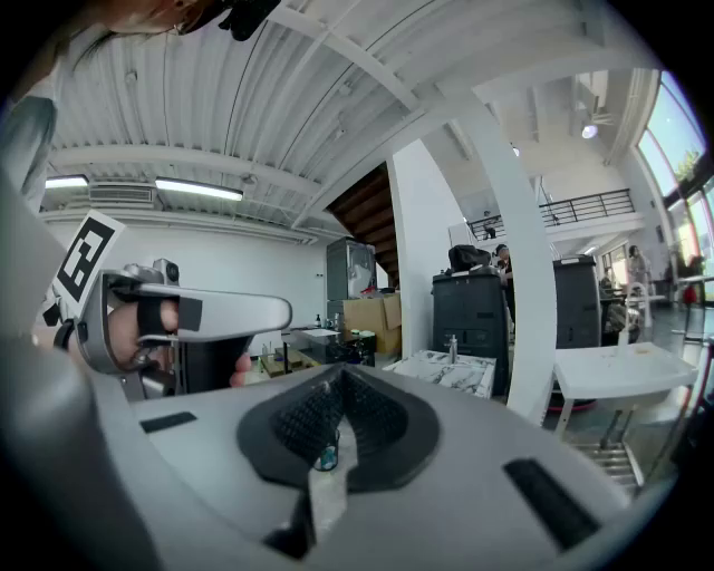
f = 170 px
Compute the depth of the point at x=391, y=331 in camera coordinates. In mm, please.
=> 1354 mm.
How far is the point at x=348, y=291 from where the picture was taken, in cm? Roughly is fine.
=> 205 cm or so.
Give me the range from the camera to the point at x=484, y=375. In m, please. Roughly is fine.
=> Roughly 0.54 m.
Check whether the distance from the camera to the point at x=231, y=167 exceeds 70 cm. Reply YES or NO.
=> YES
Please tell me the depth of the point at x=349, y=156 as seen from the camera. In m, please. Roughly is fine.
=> The camera is 1.67 m from the point at x=349, y=156.
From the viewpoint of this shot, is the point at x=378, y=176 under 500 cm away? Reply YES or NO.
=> YES
